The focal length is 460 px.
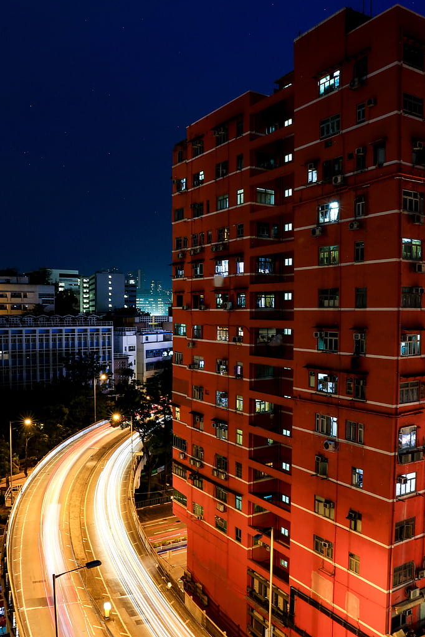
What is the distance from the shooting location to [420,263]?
20.9 meters

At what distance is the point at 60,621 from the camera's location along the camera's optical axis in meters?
26.7

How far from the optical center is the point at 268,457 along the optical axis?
3053 centimetres

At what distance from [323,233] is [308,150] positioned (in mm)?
4854

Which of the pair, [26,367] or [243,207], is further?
[26,367]

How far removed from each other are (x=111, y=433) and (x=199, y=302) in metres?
32.9

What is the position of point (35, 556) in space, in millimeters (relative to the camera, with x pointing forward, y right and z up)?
(32840, -12773, -17224)

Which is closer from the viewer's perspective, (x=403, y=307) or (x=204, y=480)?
(x=403, y=307)

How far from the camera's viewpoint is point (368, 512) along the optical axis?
21.4 metres

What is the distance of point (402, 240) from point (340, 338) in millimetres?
5590

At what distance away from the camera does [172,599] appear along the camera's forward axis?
2866cm

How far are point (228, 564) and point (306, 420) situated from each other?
1369cm

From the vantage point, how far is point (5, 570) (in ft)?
102

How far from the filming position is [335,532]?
23028mm

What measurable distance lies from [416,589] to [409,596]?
1.49ft

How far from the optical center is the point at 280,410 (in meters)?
30.8

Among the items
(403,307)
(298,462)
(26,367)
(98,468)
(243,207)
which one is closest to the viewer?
(403,307)

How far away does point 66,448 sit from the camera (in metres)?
55.0

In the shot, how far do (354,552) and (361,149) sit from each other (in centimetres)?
1950

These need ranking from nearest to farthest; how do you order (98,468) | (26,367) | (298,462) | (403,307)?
(403,307)
(298,462)
(98,468)
(26,367)

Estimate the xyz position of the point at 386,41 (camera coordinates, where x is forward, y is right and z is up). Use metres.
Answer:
(20.85, 7.86, 12.49)

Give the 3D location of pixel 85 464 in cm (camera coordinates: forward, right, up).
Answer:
(5021, -1403, -1615)
